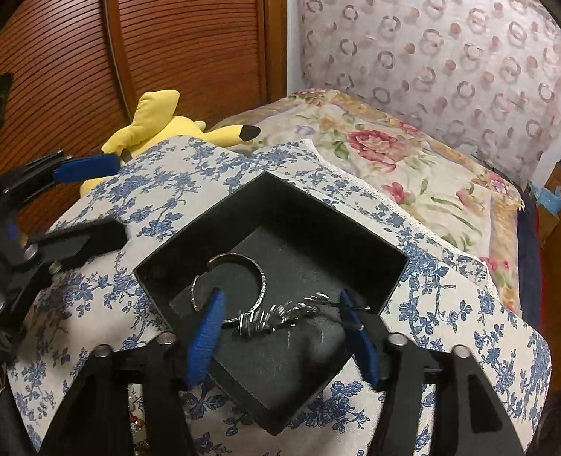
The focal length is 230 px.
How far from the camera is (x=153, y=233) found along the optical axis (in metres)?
0.221

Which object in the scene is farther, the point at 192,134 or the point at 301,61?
the point at 301,61

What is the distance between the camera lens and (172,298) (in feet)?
0.556

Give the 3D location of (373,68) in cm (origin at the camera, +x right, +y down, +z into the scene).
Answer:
(72.2, -126.3, 139.8)

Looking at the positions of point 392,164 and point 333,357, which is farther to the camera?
point 392,164

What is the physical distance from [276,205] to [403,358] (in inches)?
6.00

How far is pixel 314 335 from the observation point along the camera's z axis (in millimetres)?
153

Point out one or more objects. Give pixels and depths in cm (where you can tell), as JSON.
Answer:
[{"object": "silver chain", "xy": [279, 314]}, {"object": "box", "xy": [377, 275], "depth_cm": 14.9}, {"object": "bangle", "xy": [262, 278]}]

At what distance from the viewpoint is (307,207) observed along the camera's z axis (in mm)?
170

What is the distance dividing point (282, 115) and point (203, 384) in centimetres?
100.4

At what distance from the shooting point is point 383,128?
0.964 metres

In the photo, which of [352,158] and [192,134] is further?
[352,158]

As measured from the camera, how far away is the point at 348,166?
2.431 feet

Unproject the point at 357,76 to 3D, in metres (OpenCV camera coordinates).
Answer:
(0.625, -1.248, 1.532)

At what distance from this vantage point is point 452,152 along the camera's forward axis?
856mm

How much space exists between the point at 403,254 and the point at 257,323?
111 mm

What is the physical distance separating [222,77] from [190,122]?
18.57 inches

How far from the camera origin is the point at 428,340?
5.65 inches
